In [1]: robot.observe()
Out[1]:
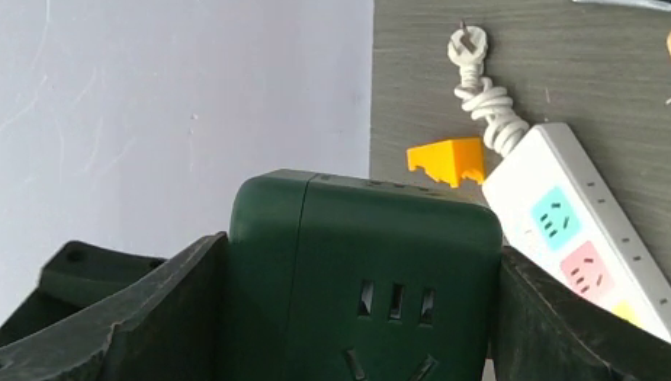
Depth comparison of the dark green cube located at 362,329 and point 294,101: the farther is point 294,101.
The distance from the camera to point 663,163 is 37 centimetres.
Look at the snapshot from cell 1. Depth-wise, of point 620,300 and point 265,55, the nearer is point 620,300.
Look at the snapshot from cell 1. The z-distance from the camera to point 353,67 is 72 centimetres.
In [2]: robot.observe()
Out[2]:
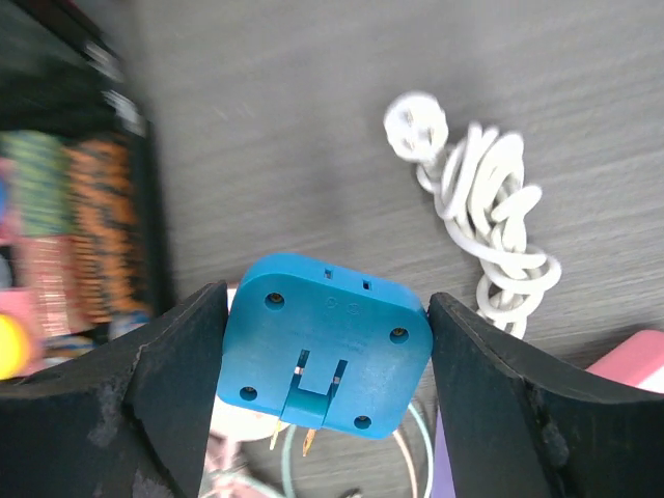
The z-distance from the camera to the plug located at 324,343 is 14 centimetres.
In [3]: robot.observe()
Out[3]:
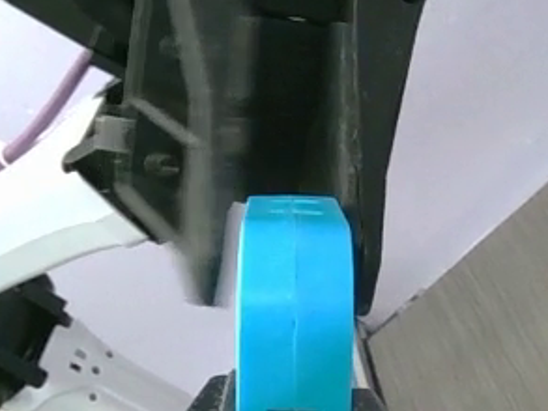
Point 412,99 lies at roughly 83 centimetres from the camera.
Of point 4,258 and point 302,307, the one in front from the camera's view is point 302,307.
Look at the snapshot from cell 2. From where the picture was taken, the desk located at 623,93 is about 26 centimetres away.
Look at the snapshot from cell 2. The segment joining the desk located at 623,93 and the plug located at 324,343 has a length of 25 centimetres.
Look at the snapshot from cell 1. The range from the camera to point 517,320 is 12 centimetres.
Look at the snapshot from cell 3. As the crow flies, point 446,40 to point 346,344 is 73 centimetres.
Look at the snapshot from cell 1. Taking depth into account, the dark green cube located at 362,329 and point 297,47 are 59 centimetres apart.
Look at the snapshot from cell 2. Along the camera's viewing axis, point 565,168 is 27 centimetres out.
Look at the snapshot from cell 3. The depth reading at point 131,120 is 22 centimetres.
